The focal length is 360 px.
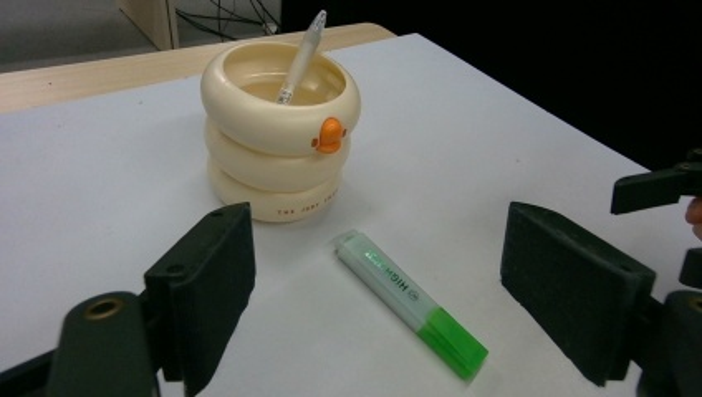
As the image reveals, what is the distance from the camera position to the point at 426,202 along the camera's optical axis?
32.2 centimetres

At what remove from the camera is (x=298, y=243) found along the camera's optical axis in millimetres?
262

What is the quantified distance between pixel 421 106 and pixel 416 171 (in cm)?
12.6

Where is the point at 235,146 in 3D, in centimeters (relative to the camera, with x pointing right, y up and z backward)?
(-7.0, 3.2, -22.0)

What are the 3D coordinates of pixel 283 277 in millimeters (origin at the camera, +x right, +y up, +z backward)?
(-45, -52, -240)

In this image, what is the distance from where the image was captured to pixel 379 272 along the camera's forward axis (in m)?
0.243

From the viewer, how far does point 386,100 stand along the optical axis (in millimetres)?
432

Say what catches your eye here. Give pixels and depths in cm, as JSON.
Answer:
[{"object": "cream duck cup", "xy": [278, 138], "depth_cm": 20.4}, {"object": "green marker", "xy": [411, 303], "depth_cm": 23.3}]

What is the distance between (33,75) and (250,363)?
0.371m

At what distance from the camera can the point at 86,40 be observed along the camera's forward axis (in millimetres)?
1571

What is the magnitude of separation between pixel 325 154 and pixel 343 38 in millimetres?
407

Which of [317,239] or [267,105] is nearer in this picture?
[267,105]

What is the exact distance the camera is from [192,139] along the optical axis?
31.2cm

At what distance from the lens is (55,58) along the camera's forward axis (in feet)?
4.730

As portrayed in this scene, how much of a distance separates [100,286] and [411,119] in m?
0.330

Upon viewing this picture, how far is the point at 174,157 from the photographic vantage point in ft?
0.957

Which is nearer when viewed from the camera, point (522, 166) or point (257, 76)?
point (257, 76)

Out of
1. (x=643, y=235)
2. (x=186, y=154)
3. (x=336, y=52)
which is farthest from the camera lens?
(x=336, y=52)
